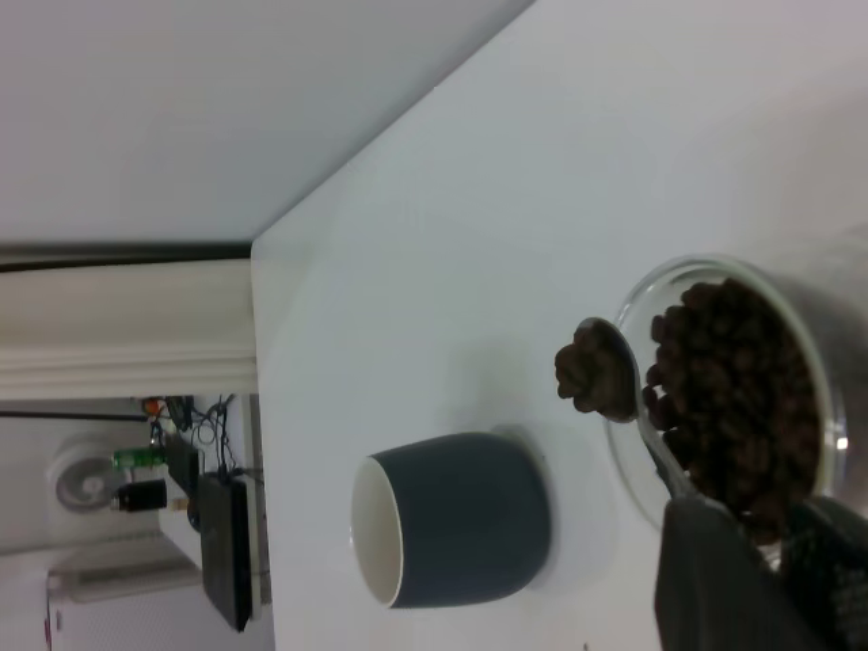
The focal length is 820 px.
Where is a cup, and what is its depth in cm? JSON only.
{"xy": [450, 509], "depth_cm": 41.1}
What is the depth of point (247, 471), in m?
1.436
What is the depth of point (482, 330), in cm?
49.7
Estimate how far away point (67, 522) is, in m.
2.725
